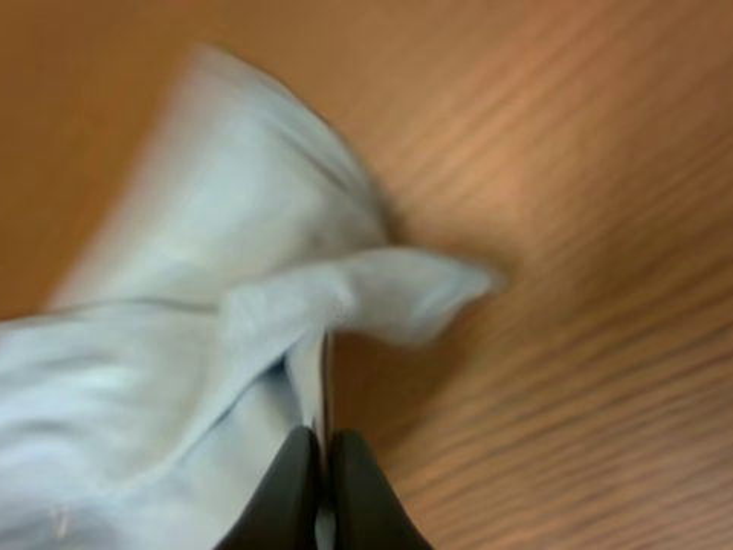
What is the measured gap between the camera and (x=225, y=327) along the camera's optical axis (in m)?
0.244

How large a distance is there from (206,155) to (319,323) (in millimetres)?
97

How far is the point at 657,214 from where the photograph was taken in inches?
6.97

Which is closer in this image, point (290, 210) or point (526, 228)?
point (526, 228)

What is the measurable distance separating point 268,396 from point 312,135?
0.413 feet

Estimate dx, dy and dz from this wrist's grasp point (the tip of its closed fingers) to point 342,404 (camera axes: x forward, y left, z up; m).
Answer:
(0.128, 0.003, -0.024)

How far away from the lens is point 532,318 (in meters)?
0.193

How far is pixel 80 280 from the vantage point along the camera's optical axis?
26.3 centimetres

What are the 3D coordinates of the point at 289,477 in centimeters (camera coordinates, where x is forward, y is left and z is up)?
(7.0, 1.1, -2.9)

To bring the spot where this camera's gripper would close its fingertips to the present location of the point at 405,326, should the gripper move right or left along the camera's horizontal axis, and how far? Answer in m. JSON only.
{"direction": "right", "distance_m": 0.024}

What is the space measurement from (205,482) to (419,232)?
7.07 inches

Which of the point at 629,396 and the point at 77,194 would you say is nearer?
the point at 629,396

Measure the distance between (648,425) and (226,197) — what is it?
197 millimetres

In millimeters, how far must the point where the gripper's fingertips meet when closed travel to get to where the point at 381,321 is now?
121

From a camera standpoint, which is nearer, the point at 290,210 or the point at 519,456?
the point at 519,456

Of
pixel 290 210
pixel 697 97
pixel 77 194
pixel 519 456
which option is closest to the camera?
pixel 697 97

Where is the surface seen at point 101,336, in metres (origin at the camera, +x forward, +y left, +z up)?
(0.268, 0.150, -0.035)

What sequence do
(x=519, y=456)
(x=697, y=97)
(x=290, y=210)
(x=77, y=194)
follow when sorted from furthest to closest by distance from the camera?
(x=77, y=194), (x=290, y=210), (x=519, y=456), (x=697, y=97)

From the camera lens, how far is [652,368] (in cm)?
18.4

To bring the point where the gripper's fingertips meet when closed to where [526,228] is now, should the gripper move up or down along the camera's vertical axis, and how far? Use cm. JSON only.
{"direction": "up", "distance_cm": 5.2}

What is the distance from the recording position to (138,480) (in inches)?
10.93

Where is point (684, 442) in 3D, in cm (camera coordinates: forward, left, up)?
(18.5, -11.3, -5.9)

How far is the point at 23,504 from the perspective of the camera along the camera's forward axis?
1.025 feet

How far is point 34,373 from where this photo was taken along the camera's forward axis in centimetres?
28.8

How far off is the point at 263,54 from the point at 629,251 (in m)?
0.164

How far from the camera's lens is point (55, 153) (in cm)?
25.0

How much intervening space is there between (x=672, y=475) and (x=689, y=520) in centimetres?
1.7
